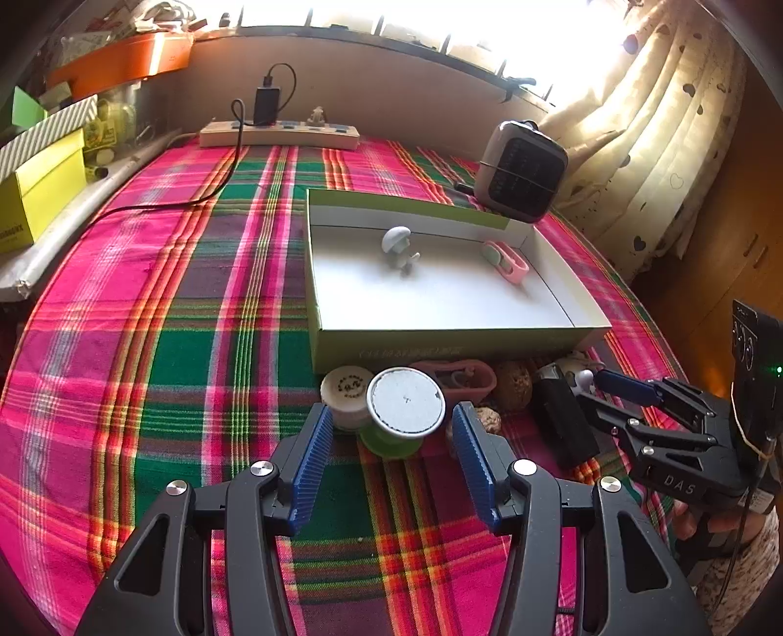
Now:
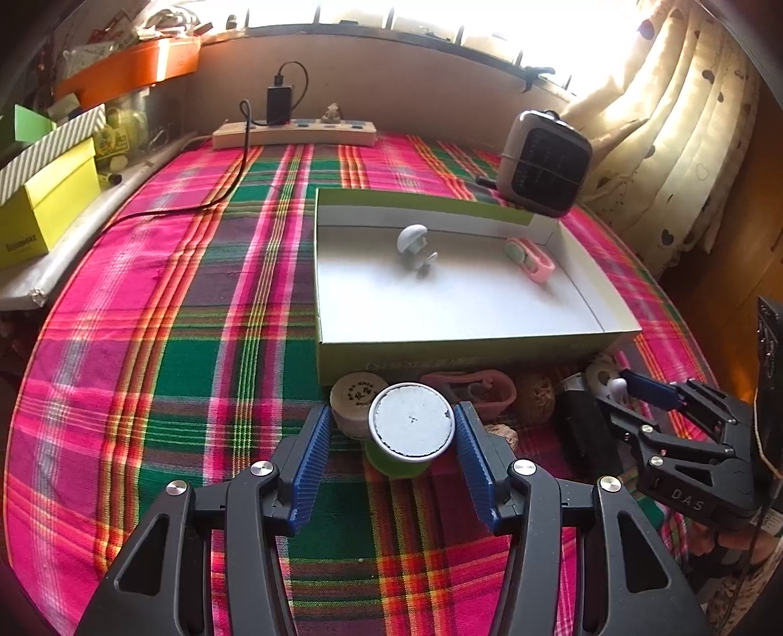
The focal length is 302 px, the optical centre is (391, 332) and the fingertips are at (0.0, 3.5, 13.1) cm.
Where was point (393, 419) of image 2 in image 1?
[389, 399]
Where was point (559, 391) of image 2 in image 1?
[536, 379]
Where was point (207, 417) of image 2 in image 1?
[203, 404]
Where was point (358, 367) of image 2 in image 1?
[351, 356]
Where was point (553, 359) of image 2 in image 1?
[529, 351]
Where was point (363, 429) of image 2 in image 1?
[354, 420]
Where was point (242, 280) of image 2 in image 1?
[234, 274]
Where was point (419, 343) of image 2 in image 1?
[408, 332]
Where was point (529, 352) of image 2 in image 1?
[508, 344]
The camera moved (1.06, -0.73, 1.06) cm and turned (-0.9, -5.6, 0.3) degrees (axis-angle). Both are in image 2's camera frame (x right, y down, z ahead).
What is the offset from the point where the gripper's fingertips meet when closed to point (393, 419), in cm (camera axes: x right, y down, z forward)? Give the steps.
Match in image 1: (389, 399)
Lens distortion: small
Without the rotation = (389, 399) rotated by (0.9, 5.6, -0.3) degrees = (419, 394)
Shift in x = 419 − 393 = 26 px
Pixels from centre = 419 − 391 = 28 px
Depth = (focal length × move right − pixels from centre × move ahead) ÷ shift = (302 × 1.06 − 28 × 1.06) ÷ 26 = (320.12 − 29.68) ÷ 26 = 290.44 ÷ 26 = 11.2 cm
Right of the camera = (x − centre x) × depth ÷ focal length = (393 − 391) × 11.2 ÷ 302 = 0.1 cm
Down from the camera = (y − centre y) × depth ÷ focal length = (419 − 332) × 11.2 ÷ 302 = 3.2 cm
From the fingertips = (right, down, depth) − fingertips = (0.1, 3.2, 11.2) − (0.0, 3.5, 13.1) = (0.1, -0.3, -1.9) cm
If I closed now, would that point be between the fingertips? yes
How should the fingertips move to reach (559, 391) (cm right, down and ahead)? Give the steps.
Match in image 1: (536, 379)
Lens distortion: too large to triangulate
Depth by eye ≈ 15.0 cm
Right of the camera ≈ 9.5 cm
Down from the camera ≈ 3.3 cm
From the fingertips = (right, down, depth) − fingertips = (9.5, 3.3, 15.0) − (0.0, 3.5, 13.1) = (9.5, -0.2, 1.9) cm
If I closed now, would that point be between the fingertips? no
